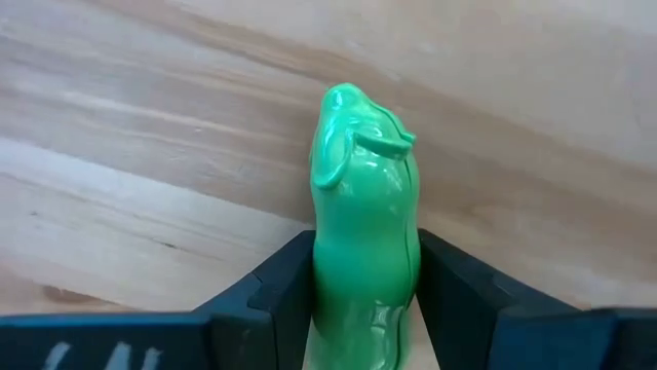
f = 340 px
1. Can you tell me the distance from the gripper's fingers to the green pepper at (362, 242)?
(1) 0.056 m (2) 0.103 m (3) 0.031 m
(3) 0.031 m
